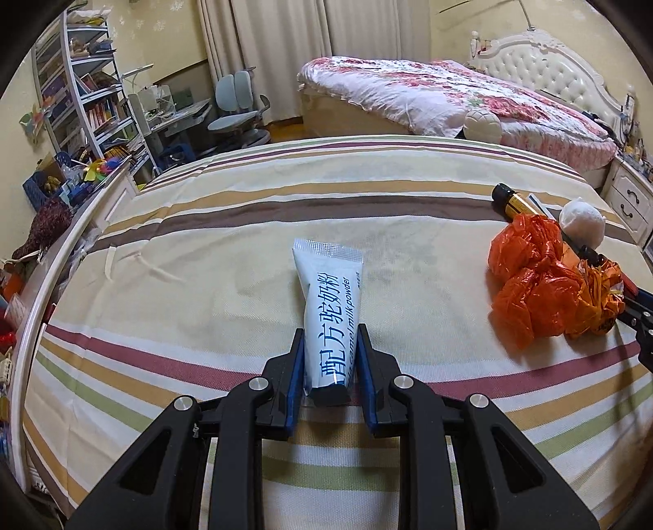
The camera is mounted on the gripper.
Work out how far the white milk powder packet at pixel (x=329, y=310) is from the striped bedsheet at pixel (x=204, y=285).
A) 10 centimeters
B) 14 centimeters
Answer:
A
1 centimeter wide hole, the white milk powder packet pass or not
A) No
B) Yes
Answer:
A
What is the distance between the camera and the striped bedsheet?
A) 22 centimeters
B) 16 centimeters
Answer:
B
